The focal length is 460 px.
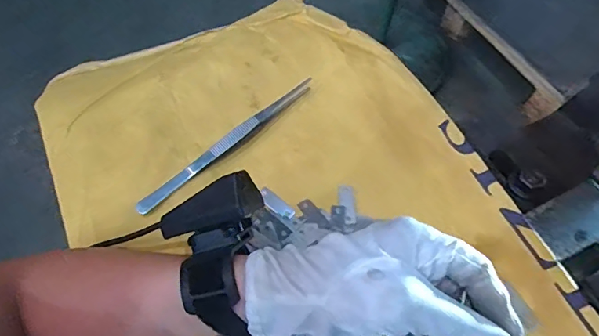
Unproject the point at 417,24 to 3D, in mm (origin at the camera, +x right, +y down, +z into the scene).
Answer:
(303, -376, 1230)

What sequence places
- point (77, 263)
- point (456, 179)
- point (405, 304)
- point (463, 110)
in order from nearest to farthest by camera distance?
point (405, 304), point (77, 263), point (456, 179), point (463, 110)

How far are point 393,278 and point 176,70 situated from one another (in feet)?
0.955

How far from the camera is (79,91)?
1.426 feet

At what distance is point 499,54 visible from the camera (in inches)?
49.38

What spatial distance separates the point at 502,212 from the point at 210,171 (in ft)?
0.764

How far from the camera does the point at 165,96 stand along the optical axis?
0.411 metres

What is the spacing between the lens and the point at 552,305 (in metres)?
0.362

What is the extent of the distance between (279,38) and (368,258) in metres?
0.269

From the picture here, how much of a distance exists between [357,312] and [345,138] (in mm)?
197

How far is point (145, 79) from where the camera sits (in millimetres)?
429

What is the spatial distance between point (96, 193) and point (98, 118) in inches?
2.92

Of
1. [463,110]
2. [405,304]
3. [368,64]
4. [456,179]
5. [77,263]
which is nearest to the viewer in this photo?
[405,304]

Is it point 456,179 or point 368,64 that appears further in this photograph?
point 368,64

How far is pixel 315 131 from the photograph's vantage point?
416 millimetres

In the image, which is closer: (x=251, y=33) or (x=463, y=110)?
(x=251, y=33)

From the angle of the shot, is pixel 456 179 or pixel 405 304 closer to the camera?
pixel 405 304

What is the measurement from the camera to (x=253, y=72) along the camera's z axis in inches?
16.87

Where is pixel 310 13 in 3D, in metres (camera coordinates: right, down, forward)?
(0.010, -0.159, 0.467)

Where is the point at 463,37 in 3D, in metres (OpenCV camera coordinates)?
(0.433, -0.353, 1.282)

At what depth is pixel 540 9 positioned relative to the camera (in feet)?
4.269

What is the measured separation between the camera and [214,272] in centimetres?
27.3

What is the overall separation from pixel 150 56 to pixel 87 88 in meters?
0.074
